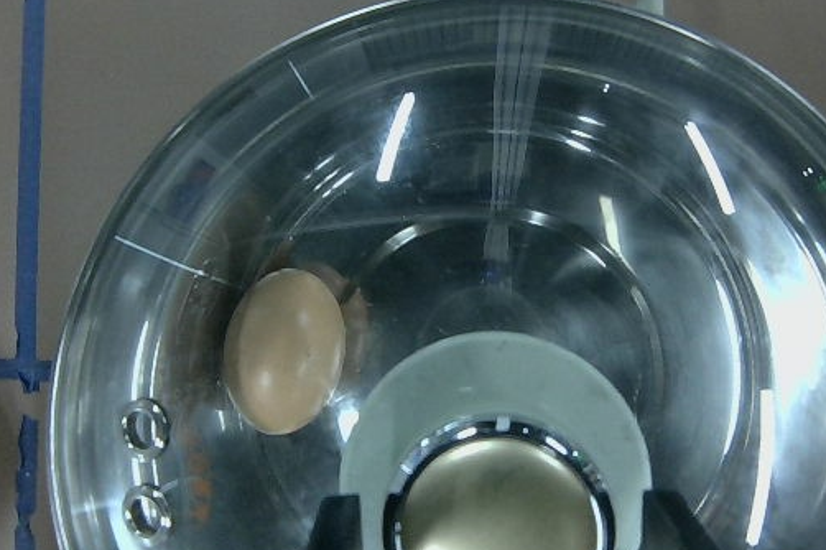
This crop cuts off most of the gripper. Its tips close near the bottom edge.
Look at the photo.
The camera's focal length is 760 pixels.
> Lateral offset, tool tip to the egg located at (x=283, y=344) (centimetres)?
left 6.7 centimetres
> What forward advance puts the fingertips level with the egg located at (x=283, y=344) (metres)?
0.104 metres
